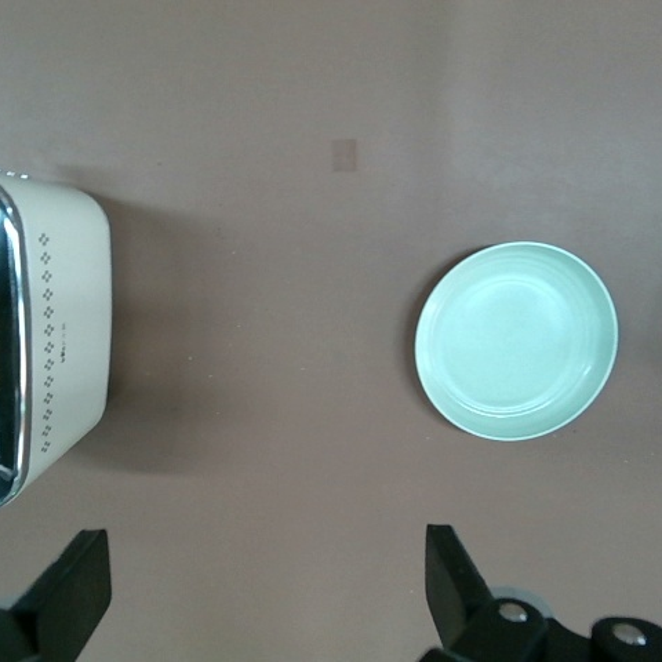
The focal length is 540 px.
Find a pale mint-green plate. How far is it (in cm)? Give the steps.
Location: (516, 341)
Opposite edges: (415, 342), (617, 342)
Size in pixels = 617 − 415 = 202 px
True size ≈ 20.0 cm
Distance from the camera = focal length × true size ÷ size in pixels = 540 × 20.0 ÷ 202 = 53.5 cm
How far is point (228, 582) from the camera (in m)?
0.596
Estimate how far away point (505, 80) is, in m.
0.500
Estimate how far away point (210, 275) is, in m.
0.532
